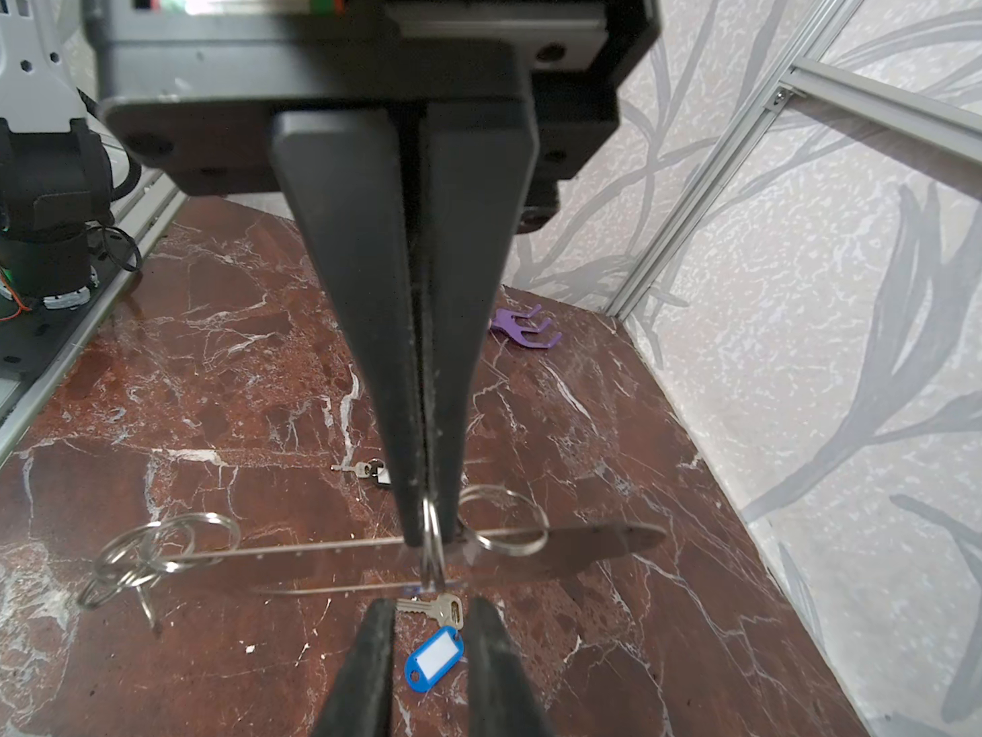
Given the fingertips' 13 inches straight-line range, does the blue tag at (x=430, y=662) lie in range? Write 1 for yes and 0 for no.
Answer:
1
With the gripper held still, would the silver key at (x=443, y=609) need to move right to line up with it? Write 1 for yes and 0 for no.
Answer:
0
